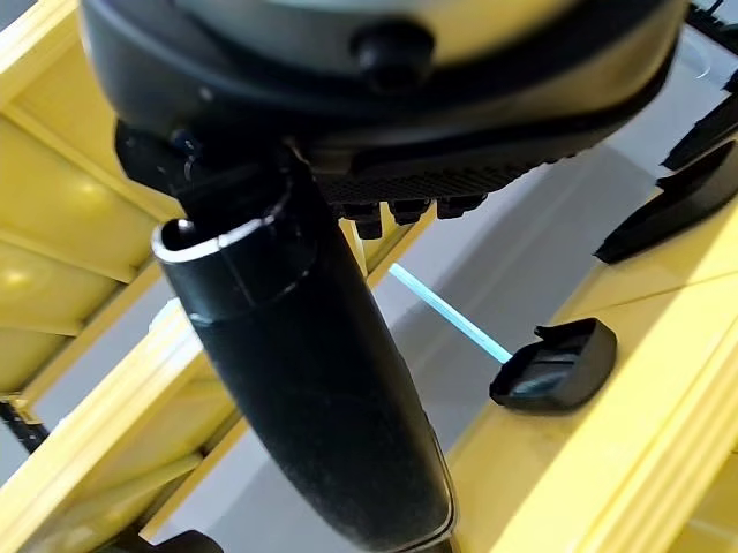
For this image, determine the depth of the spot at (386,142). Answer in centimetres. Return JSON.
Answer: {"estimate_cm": 5.5}
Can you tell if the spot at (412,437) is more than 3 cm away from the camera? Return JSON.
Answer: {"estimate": true}
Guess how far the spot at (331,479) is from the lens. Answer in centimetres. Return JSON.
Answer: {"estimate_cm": 6.8}
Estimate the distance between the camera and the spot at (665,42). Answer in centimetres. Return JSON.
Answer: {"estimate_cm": 4.7}
